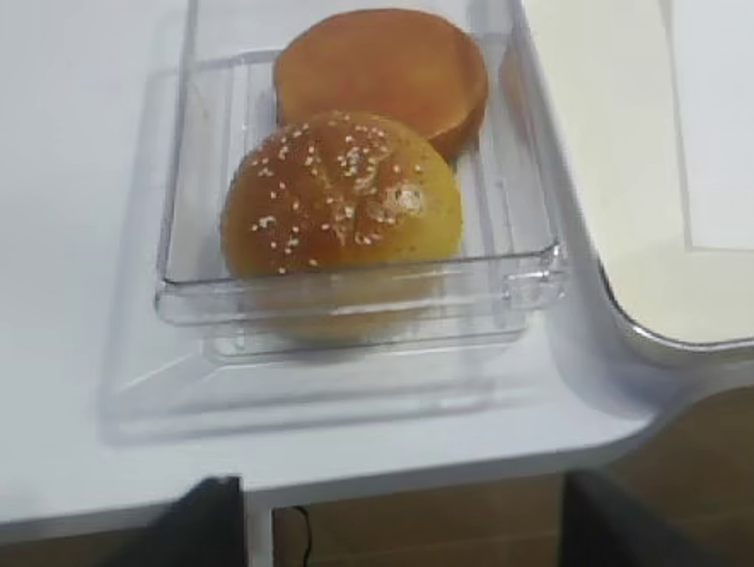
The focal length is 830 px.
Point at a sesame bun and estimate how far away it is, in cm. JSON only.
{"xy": [343, 193], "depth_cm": 30.0}
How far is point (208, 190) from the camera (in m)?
0.363
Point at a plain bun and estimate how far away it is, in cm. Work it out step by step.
Pixel: (381, 67)
Edge pixels: (283, 51), (484, 97)
Size in the image = sqrt((484 - 283)**2 + (97 - 51)**2) = 206 px
Actual size ~ 9.2 cm
Distance from the camera = focal length * actual size / size in the image = 830 * 9.2 / 206 = 37.1 cm
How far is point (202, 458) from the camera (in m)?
0.295
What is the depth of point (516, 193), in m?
0.352
